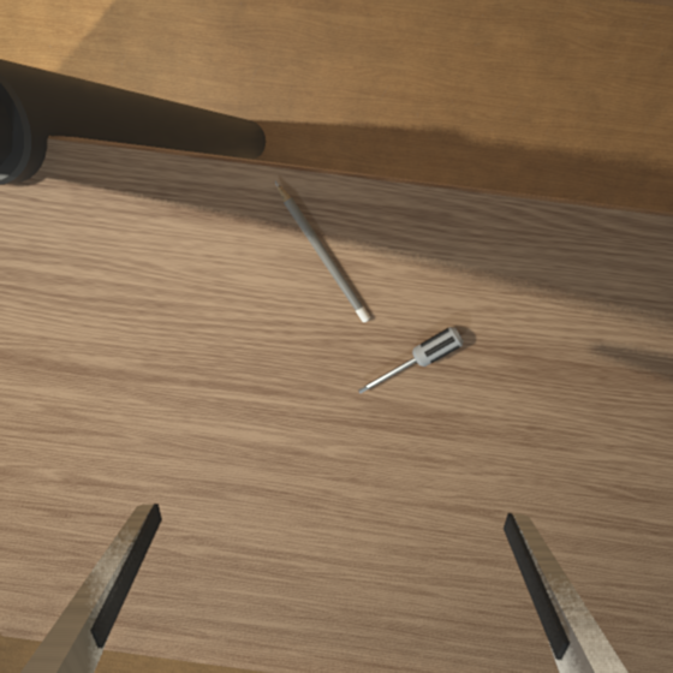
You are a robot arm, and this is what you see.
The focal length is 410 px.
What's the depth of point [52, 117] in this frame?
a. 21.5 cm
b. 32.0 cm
b. 32.0 cm
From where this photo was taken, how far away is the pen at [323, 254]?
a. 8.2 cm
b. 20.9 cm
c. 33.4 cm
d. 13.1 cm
c. 33.4 cm
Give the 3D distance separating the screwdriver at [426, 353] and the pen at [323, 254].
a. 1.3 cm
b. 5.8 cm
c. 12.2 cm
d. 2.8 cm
c. 12.2 cm
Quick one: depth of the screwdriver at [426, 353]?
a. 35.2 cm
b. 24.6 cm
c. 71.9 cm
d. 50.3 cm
a. 35.2 cm
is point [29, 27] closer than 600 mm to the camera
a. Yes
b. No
b. No
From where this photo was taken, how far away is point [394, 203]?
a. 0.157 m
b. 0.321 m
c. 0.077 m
b. 0.321 m
